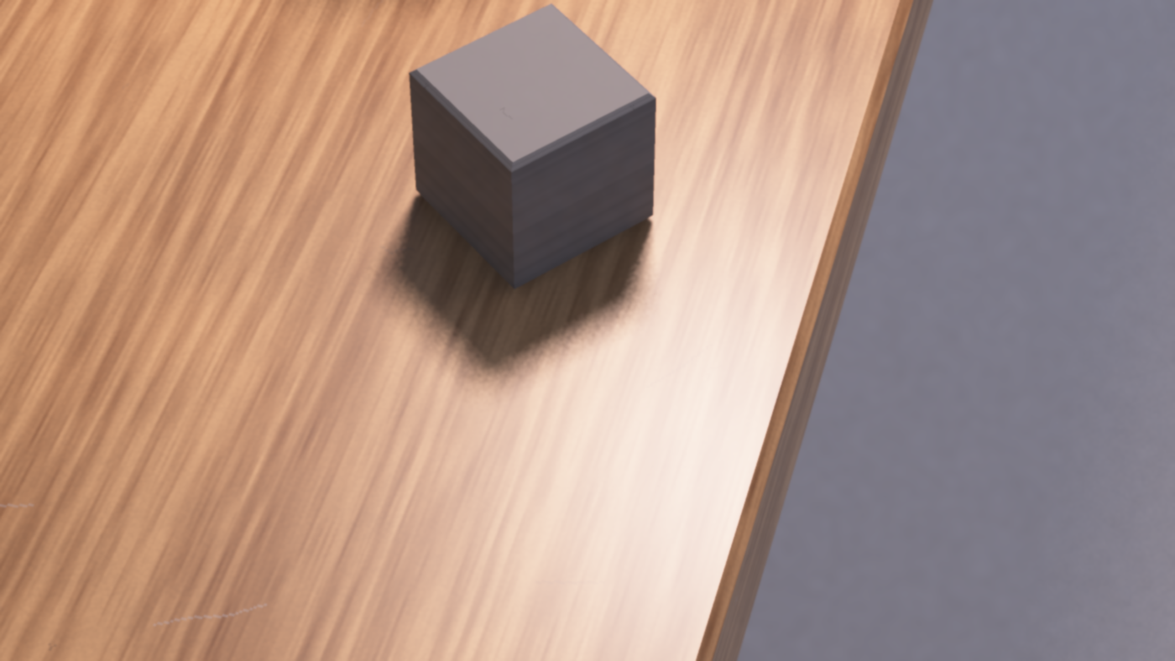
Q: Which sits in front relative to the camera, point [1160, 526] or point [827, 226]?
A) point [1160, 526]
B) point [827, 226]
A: B) point [827, 226]
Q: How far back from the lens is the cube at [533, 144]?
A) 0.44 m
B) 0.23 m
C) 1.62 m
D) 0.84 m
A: A) 0.44 m
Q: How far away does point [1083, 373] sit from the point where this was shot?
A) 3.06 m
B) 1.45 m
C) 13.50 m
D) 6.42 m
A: B) 1.45 m
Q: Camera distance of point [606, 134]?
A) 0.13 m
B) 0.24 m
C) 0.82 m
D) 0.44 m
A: D) 0.44 m
